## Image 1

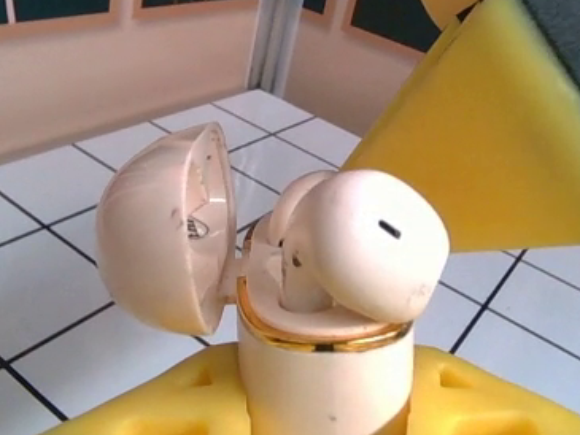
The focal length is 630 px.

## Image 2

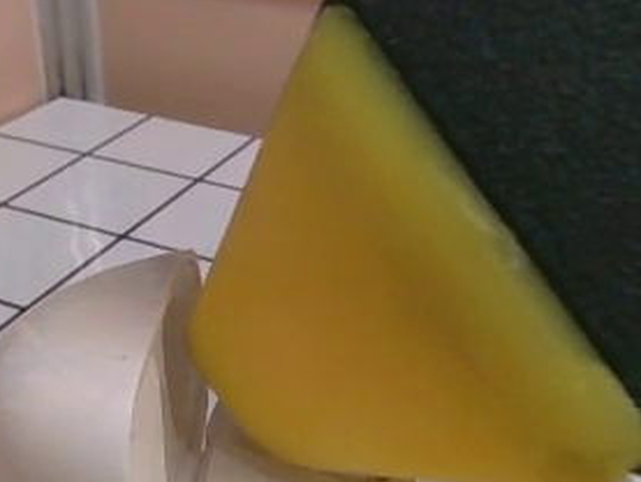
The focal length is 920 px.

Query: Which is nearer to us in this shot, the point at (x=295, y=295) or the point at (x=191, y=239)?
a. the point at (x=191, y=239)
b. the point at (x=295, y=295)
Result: b
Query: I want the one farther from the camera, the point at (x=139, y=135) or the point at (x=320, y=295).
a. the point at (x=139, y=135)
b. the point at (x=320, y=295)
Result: a
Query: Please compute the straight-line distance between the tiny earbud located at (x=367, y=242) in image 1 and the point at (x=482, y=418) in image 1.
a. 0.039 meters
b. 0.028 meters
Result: b
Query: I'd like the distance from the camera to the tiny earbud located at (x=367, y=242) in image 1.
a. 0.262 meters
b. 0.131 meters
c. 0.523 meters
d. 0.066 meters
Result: d
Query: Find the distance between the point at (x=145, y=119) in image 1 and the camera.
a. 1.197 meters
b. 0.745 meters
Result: b
